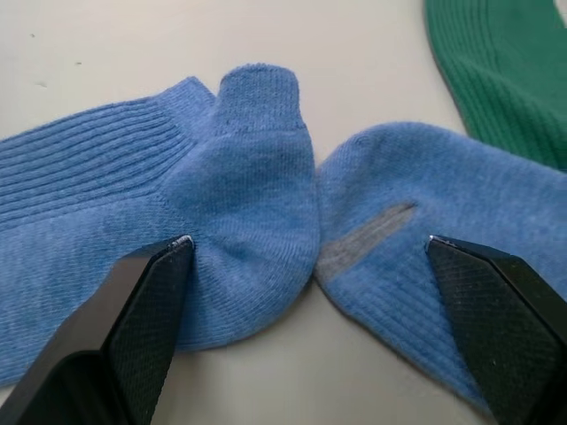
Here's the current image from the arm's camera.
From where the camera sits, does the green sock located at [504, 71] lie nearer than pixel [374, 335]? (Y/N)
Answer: N.
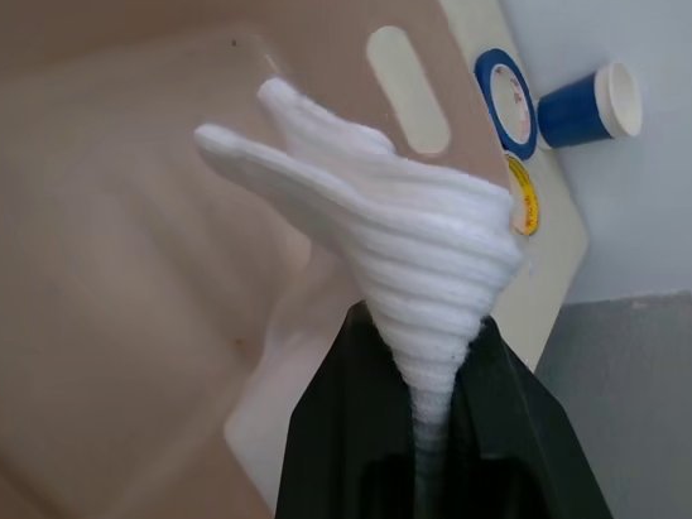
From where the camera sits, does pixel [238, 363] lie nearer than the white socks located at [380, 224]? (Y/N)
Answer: N.
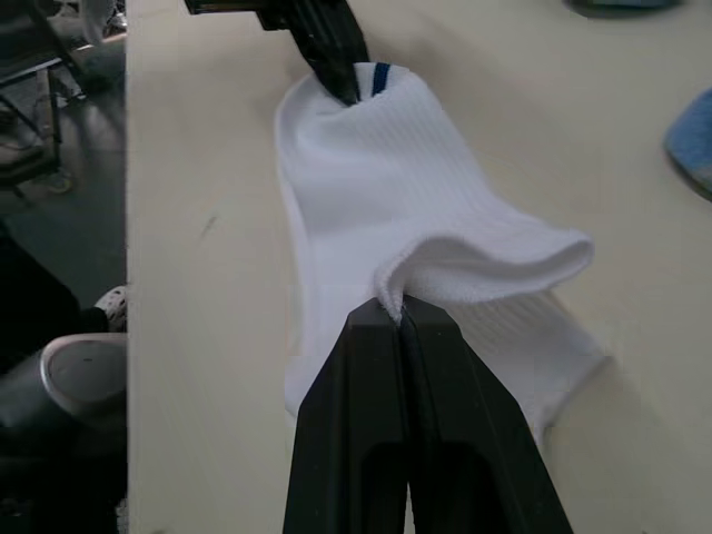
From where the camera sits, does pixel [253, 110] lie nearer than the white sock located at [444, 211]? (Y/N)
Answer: N.
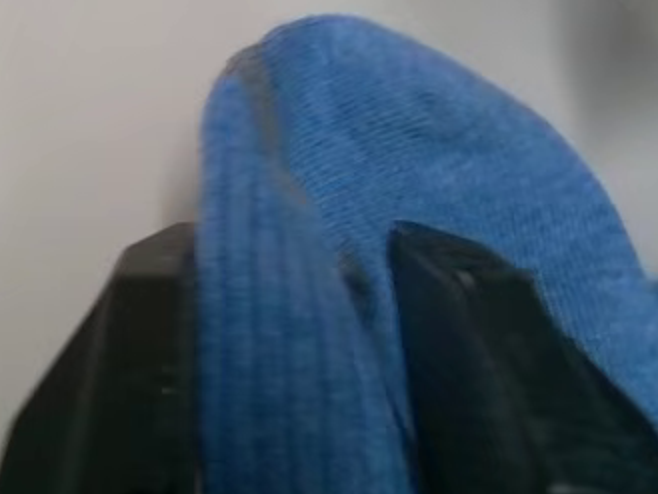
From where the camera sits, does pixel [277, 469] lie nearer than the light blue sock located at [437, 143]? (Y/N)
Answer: Y.
